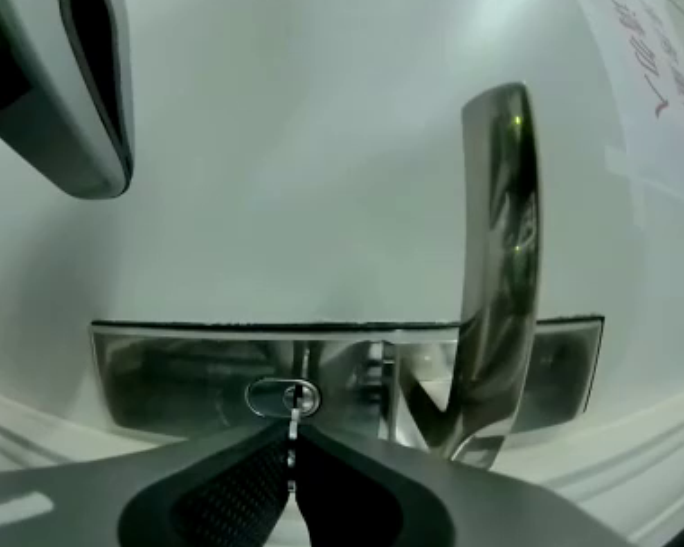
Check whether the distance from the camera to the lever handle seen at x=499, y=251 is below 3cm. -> Nope
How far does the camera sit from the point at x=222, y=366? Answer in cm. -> Approx. 12.3cm
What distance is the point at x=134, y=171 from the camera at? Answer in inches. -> Approx. 5.0in
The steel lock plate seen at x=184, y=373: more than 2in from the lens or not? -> Yep
